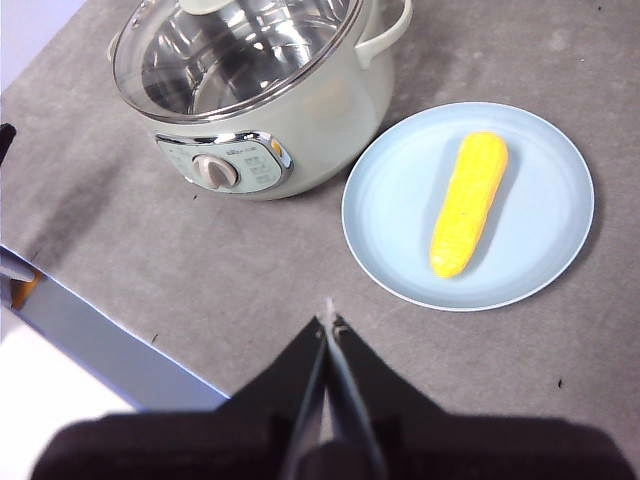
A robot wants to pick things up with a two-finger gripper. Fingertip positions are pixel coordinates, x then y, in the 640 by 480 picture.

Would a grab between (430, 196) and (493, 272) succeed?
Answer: Yes

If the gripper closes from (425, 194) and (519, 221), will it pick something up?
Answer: Yes

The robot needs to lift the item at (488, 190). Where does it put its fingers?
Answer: [[435, 207], [502, 221]]

